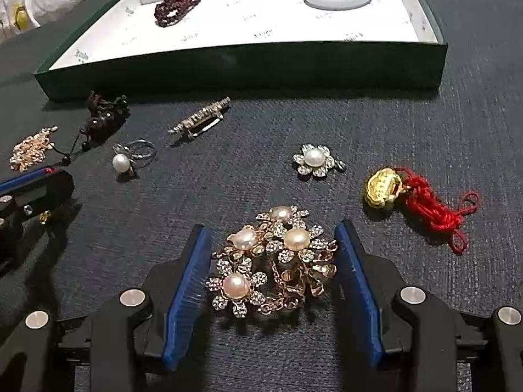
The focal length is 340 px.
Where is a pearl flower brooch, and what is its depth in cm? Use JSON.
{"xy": [315, 161], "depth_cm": 16.5}
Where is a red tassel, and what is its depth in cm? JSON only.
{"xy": [419, 201], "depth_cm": 13.3}
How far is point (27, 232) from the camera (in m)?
0.165
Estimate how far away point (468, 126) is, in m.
0.173
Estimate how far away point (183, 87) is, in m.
0.228
